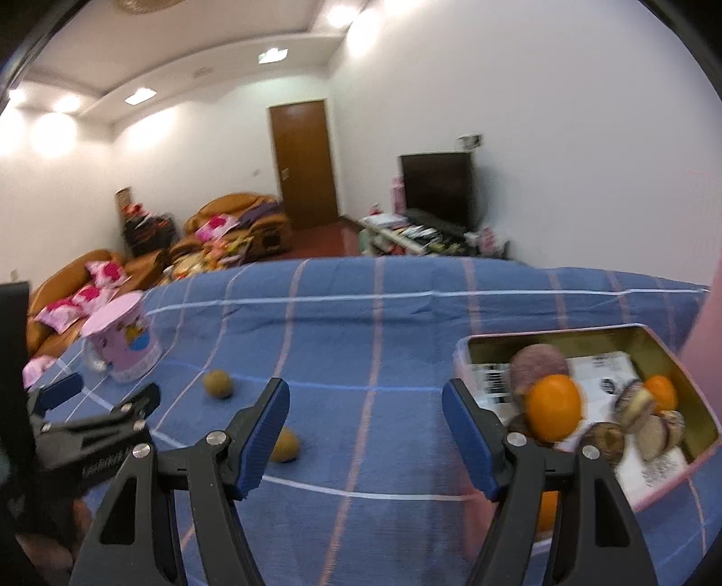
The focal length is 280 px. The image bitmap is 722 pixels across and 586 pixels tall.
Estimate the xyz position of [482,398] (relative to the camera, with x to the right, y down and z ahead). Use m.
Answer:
(0.090, 0.066, 0.190)

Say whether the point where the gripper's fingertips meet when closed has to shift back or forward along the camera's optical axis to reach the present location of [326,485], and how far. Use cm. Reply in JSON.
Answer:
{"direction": "forward", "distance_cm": 1.9}

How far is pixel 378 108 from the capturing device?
219.9 centimetres

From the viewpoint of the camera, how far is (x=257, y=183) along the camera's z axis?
3627 mm

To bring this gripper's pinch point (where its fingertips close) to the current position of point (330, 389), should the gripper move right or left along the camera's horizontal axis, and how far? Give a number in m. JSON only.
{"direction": "left", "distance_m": 0.028}

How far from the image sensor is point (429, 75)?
1364 millimetres

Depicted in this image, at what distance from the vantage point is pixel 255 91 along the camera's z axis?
9.702 ft

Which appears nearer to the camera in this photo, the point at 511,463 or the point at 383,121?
the point at 511,463

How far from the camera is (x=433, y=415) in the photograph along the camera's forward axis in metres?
0.190

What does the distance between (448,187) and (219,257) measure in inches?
62.62

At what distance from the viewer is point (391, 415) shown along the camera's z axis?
0.639ft

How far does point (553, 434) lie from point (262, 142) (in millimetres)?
4464

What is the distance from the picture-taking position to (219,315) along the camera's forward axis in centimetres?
30.3

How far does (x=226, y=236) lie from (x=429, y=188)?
232.0 cm

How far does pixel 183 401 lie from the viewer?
0.214 meters

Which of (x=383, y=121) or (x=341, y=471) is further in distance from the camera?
(x=383, y=121)

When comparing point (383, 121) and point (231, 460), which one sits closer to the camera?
point (231, 460)

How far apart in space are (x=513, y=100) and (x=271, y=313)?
1.448m

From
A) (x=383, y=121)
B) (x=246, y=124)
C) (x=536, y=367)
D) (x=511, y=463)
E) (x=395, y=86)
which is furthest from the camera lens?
(x=246, y=124)

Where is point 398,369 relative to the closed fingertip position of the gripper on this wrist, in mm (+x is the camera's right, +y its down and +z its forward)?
(28, 14, 102)

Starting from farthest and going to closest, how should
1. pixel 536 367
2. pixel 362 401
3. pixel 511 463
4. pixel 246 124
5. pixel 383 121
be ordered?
pixel 246 124
pixel 383 121
pixel 362 401
pixel 536 367
pixel 511 463

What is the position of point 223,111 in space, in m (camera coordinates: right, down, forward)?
(-2.090, -2.959, 2.927)

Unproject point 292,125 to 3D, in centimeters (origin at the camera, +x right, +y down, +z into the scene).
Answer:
(-107.9, -279.7, 342.4)

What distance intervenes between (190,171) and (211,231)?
4.474 ft

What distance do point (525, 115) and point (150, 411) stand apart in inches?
60.24

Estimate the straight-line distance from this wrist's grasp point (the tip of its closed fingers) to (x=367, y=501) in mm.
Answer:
78

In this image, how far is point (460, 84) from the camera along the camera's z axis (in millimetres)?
1163
